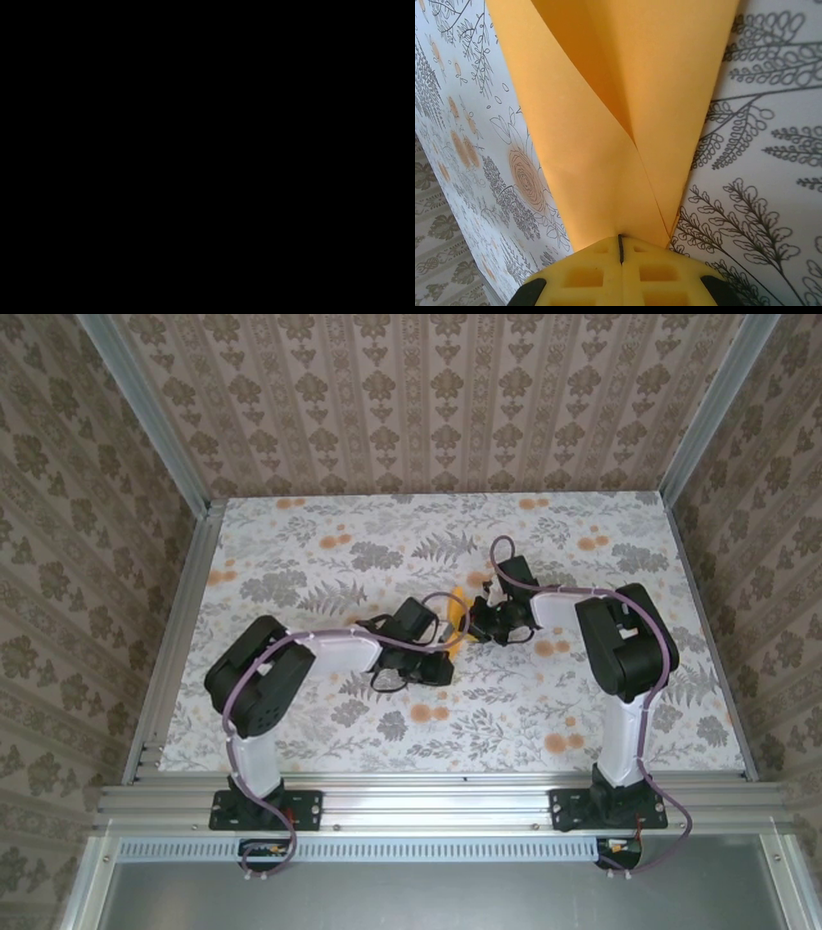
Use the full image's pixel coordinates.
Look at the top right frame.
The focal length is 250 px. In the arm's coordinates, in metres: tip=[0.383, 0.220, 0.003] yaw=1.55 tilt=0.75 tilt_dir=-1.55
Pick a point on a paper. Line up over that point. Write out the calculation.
Paper: pixel (606, 103)
Spot straight below the gripper: (626, 246)
Offset right in the image ≈ -0.005 m
Offset up in the image ≈ 0.055 m
Image right, in the arm's axes = (cos(yaw), sin(yaw)) = (cos(1.55), sin(1.55)) = (0.021, 1.000)
Image up, in the arm's axes = (-sin(yaw), cos(yaw)) = (-1.000, 0.021)
Move = offset right × image right + offset up × image up = -0.005 × (0.021, 1.000) + 0.055 × (-1.000, 0.021) = (-0.055, -0.004) m
New position = tip + move = (0.383, 0.220) + (-0.055, -0.004) = (0.328, 0.216) m
Distance to move = √((-0.055)² + (-0.004)²) = 0.055 m
Lined up to begin with (within 0.02 m)? 0.055 ≥ 0.02, so no
